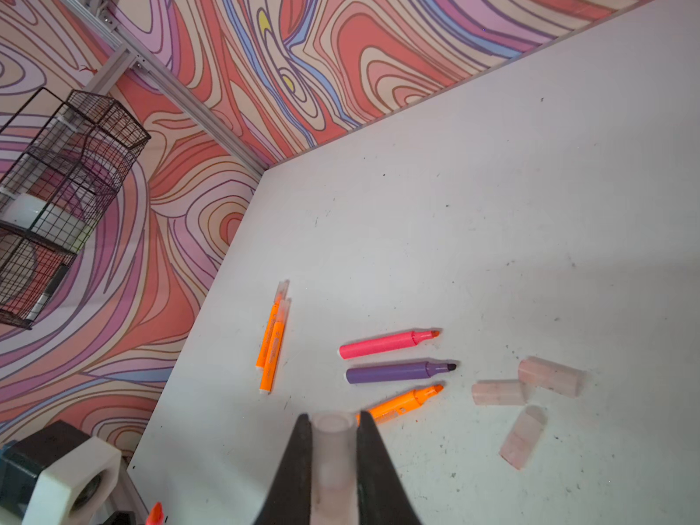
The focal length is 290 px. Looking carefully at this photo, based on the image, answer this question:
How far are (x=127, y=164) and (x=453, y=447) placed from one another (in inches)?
26.42

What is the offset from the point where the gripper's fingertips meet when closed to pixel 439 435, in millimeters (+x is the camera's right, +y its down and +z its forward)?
(86, 91, 169)

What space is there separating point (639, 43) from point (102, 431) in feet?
3.264

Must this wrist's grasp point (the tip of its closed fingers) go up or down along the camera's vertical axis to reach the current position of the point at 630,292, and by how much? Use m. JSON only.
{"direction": "up", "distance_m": 0.029}

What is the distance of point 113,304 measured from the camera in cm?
58.6

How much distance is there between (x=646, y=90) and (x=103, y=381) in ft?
3.003

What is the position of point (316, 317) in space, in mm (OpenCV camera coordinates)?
(-50, 75, 421)

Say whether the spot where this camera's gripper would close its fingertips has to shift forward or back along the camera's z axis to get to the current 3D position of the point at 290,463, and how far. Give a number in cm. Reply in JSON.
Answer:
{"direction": "back", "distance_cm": 2.3}

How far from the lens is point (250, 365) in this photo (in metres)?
0.460

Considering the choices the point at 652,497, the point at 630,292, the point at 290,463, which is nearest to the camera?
the point at 290,463

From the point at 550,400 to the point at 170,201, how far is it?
2.524 feet

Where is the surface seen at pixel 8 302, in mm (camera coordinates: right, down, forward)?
(-582, 64, 460)

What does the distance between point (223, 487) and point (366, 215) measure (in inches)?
15.88

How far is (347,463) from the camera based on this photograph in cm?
8.4

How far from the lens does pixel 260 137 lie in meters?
0.759

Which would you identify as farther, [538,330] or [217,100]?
[217,100]

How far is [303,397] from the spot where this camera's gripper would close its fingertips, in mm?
300

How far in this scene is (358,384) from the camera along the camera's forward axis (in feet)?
1.088

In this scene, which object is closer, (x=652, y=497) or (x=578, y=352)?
(x=652, y=497)

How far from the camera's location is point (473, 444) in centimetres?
24.7

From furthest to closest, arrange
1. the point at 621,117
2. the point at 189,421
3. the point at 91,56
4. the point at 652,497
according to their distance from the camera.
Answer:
the point at 91,56
the point at 189,421
the point at 621,117
the point at 652,497

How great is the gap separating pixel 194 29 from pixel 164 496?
0.785 meters

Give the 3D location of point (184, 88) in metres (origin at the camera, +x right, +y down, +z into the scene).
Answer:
(-0.402, -0.396, 0.686)

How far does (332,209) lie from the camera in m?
0.524

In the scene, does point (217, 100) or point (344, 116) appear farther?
point (217, 100)

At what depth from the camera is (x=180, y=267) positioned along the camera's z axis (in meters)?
0.689

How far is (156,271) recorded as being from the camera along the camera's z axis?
65.0 centimetres
